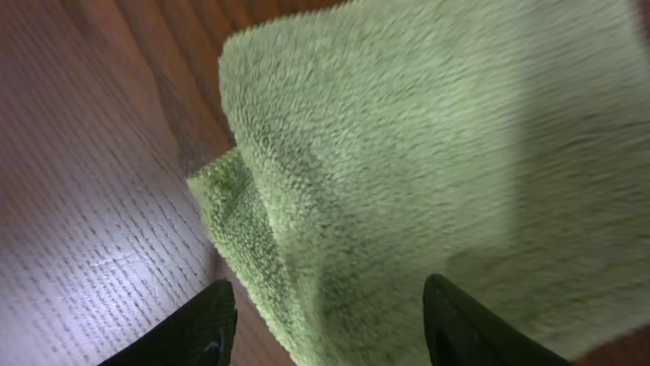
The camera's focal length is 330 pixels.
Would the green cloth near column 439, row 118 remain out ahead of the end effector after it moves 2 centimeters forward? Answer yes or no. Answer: Yes
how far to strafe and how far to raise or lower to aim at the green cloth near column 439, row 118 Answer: Centering the claw on the green cloth near column 439, row 118 means moving it 4.2 centimeters to the right and 4.3 centimeters up.
